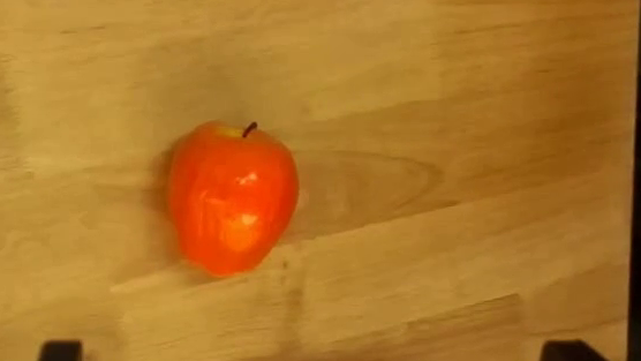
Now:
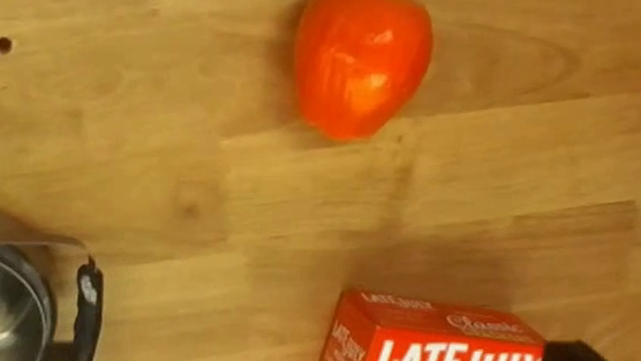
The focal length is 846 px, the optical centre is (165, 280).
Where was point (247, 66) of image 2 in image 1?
[127, 214]
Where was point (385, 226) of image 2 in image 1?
[285, 349]
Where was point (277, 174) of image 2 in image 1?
[172, 312]
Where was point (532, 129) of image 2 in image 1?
[410, 240]
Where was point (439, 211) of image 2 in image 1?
[336, 327]
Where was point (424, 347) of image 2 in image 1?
out of view
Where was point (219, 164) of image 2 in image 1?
[113, 310]
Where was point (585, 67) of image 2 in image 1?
[449, 177]
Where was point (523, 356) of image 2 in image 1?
out of view
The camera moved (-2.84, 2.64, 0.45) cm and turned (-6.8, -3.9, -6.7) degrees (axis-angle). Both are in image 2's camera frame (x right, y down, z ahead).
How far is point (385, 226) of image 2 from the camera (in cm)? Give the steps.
Match in image 1: (285, 349)
Lens distortion: small
Corrected for the turn = (285, 349) rotated by (6.8, 3.9, 6.7) degrees = (341, 266)
Parallax in x = 341 - 385 = -44 px
Pixels from centre = 341 - 165 = 176 px
Depth = (focal length × move right - pixels from centre × move ahead) / parallax = (846 × (-2.84) - 176 × 0.45) / (-44) = (-2402.64 - 79.2) / (-44) = -2481.84 / (-44) = 56.4 cm
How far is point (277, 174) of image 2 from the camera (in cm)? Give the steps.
Match in image 1: (172, 312)
Lens distortion: small
Corrected for the turn = (172, 312) rotated by (6.8, 3.9, 6.7) degrees = (232, 216)
Parallax in x = 232 - 277 = -45 px
Pixels from centre = 232 - 165 = 67 px
Depth = (focal length × move right - pixels from centre × move ahead) / parallax = (846 × (-2.84) - 67 × 0.45) / (-45) = (-2402.64 - 30.15) / (-45) = -2432.79 / (-45) = 54.1 cm
